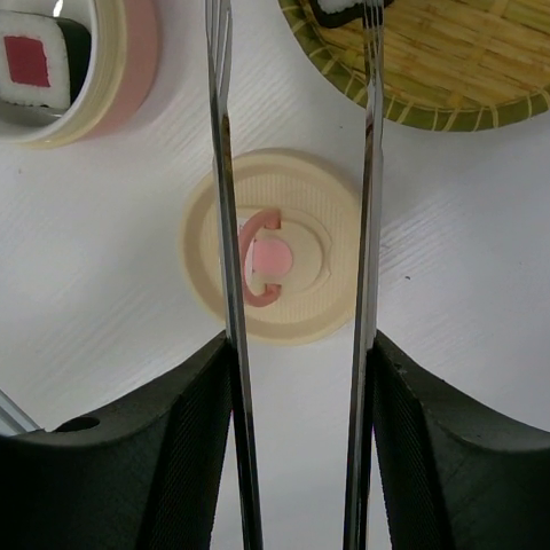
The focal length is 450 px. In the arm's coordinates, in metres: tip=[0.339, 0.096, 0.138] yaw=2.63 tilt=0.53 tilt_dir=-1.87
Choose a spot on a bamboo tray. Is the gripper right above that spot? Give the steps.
Bamboo tray: at (472, 65)
Spot straight below the gripper: (326, 245)
Offset right in the picture ≈ 0.068 m
Offset up in the picture ≈ 0.092 m
Picture right, in the arm's axes = (cos(yaw), sin(yaw)) = (cos(2.63), sin(2.63)) = (-0.872, 0.490)
Picture up, in the arm's axes = (-sin(yaw), cos(yaw)) = (-0.490, -0.872)
Move = offset right × picture right + offset up × picture up = 0.068 × (-0.872, 0.490) + 0.092 × (-0.490, -0.872) = (-0.104, -0.047) m
New position = tip + move = (0.339, 0.096) + (-0.104, -0.047) = (0.235, 0.049) m
Length of the move = √((-0.104)² + (-0.047)²) = 0.114 m
Lined up (within 0.02 m)? 0.114 ≥ 0.02, so no
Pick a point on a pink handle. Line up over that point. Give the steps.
Pink handle: at (266, 218)
Spot straight below the gripper: (326, 245)
Offset right in the picture ≈ -0.033 m
Offset up in the picture ≈ 0.015 m
Picture right, in the arm's axes = (cos(yaw), sin(yaw)) = (cos(2.63), sin(2.63)) = (-0.872, 0.490)
Picture up, in the arm's axes = (-sin(yaw), cos(yaw)) = (-0.490, -0.872)
Move = offset right × picture right + offset up × picture up = -0.033 × (-0.872, 0.490) + 0.015 × (-0.490, -0.872) = (0.021, -0.029) m
New position = tip + move = (0.339, 0.096) + (0.021, -0.029) = (0.360, 0.067) m
Length of the move = √(0.021² + (-0.029)²) = 0.036 m
Lined up before moving (within 0.02 m)? 0.036 ≥ 0.02, so no
